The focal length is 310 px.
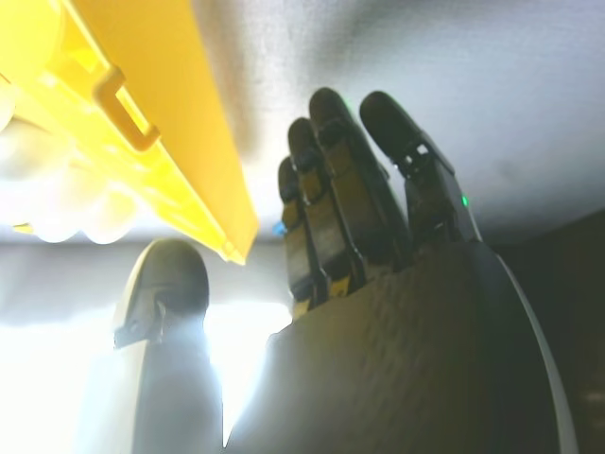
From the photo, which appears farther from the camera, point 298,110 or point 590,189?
point 590,189

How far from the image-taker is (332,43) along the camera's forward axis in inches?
5.90

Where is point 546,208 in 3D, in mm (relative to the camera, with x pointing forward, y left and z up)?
(373, -277, 33)

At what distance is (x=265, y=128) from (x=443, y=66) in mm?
114

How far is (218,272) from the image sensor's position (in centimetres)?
43.8

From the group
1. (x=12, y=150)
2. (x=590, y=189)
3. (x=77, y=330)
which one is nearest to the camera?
(x=12, y=150)

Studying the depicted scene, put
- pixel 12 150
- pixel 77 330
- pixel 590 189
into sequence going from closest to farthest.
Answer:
pixel 12 150 < pixel 590 189 < pixel 77 330

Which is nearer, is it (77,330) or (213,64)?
(213,64)

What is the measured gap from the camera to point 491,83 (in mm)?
180

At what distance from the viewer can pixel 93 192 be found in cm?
19.7

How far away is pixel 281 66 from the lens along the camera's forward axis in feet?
0.530

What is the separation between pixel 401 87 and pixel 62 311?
19.56 inches

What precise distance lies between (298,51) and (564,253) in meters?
0.510

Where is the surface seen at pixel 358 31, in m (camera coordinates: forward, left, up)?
(0.145, -0.018, 0.097)

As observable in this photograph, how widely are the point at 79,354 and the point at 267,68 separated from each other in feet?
1.497

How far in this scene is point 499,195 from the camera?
330mm

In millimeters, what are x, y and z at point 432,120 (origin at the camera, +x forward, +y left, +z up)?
(209, -76, 79)

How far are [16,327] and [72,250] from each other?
123 millimetres

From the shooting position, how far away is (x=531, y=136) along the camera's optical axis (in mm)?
232

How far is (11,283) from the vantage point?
409 mm

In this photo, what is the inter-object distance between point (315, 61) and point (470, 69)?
0.284ft

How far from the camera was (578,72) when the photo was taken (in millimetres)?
172

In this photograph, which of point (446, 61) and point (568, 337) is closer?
point (446, 61)
